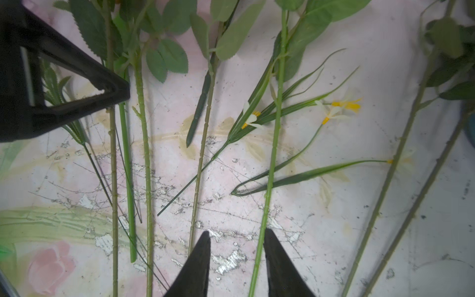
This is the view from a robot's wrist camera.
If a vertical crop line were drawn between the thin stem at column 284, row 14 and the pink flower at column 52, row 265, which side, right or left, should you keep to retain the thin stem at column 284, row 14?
Right
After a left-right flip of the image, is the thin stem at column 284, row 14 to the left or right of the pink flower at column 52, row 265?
Left
